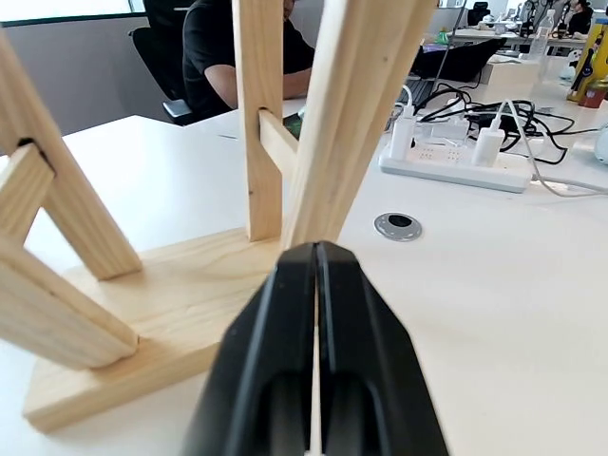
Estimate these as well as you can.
Operator: Estimate, in the real 3D scene, the distance from point [203, 67] to point [139, 348]. Report lengths in inches. Tell me briefly.
Robot: The distance of point [203, 67] from point [139, 348] is about 38.1 inches.
Operator: Given point [464, 328] and point [182, 363], return the one closer to the camera. Tell me briefly.
Robot: Depth-wise, of point [464, 328] and point [182, 363], the nearer is point [182, 363].
Operator: How far does point [203, 67] lie from the point of view of this shot in inches? Tell me briefly.
Robot: Point [203, 67] lies at roughly 35.8 inches from the camera.
Operator: Tell me the distance between point [63, 362] and point [71, 332]. Report lengths in inches. Tell me briefly.
Robot: Going straight from point [63, 362] to point [71, 332] covers 1.3 inches.
Operator: I want to know how far point [63, 362] is from the camera. Report lengths in inches. Tell me briefly.
Robot: The picture puts point [63, 362] at a depth of 6.8 inches.
Operator: So how far away from us is point [71, 332] in this picture in inches? Tell me briefly.
Robot: The picture puts point [71, 332] at a depth of 6.2 inches.
